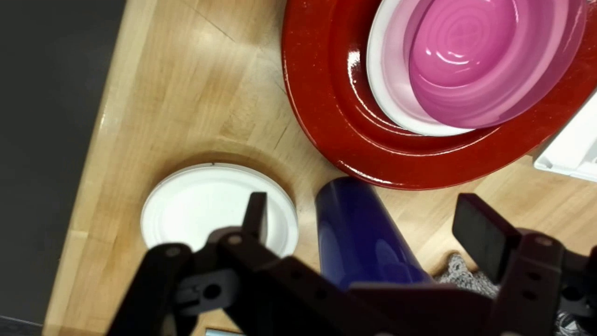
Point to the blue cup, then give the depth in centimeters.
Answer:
(359, 233), 26.3 centimeters

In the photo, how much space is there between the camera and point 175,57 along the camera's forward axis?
26.8 cm

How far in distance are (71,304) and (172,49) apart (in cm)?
33.9

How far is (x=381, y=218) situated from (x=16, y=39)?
132.0 centimetres

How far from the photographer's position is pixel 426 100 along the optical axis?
26.6cm

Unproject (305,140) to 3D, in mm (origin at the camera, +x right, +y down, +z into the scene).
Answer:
(6, -26, 315)

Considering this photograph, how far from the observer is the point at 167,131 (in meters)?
0.300

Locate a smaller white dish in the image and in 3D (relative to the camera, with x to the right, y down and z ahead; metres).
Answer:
(384,84), at (0.068, -0.066, 0.271)

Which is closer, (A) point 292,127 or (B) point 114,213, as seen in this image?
(A) point 292,127

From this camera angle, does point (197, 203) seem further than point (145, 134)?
Yes

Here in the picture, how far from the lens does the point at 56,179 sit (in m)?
1.347

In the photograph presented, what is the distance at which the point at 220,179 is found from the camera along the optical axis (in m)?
0.315

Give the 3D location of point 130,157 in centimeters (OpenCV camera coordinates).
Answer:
(-15.3, -1.0, 31.1)

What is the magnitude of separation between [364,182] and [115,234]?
0.857 feet

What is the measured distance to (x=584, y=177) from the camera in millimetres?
332

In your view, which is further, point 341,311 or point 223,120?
point 223,120

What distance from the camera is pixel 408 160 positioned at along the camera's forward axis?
315 millimetres

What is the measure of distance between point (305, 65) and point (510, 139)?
0.197 m

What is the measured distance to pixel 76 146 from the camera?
1.282 meters
